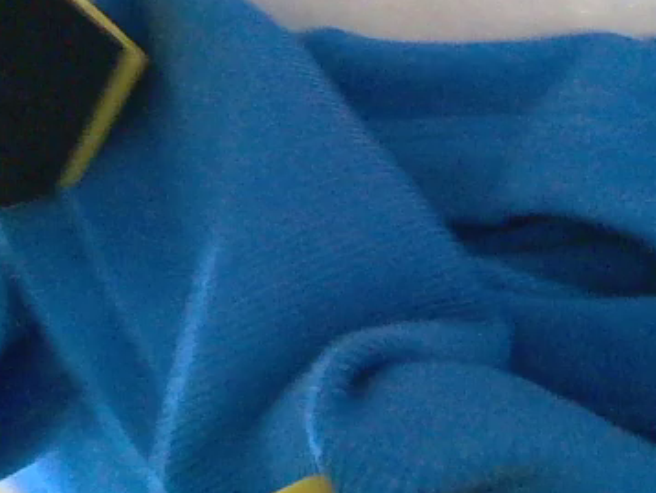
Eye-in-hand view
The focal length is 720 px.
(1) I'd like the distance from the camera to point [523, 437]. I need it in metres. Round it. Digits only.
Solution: 0.08
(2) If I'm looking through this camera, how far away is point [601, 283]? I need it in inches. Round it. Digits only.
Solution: 5
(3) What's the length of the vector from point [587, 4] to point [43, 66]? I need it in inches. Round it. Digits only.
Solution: 4
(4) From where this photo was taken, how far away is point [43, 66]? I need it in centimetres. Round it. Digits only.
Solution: 12
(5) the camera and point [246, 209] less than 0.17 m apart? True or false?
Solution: true
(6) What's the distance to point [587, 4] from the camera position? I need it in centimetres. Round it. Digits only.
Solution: 15
